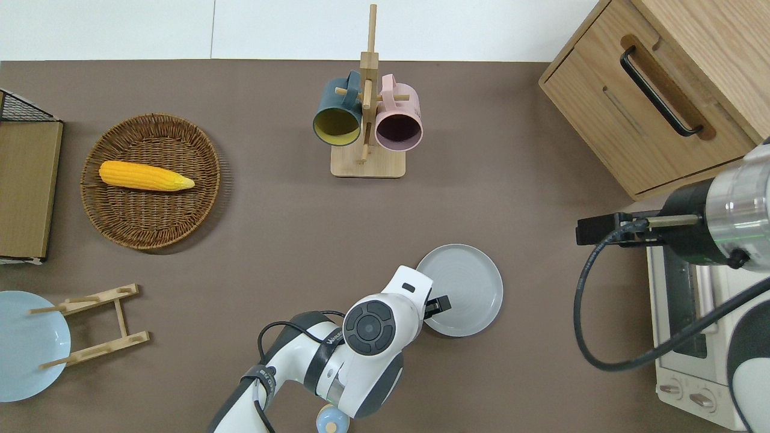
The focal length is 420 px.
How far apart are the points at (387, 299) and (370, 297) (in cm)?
2.3
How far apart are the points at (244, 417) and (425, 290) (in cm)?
32.3
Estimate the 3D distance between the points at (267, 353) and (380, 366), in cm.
15.3
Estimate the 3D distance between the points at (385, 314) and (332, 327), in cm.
11.6
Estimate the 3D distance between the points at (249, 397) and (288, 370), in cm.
8.6
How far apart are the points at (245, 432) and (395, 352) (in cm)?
20.9
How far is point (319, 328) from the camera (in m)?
0.606
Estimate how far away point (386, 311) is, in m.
0.544
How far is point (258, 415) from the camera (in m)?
0.482
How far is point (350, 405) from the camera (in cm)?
56.1
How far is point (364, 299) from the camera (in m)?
0.563
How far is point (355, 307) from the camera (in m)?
0.552
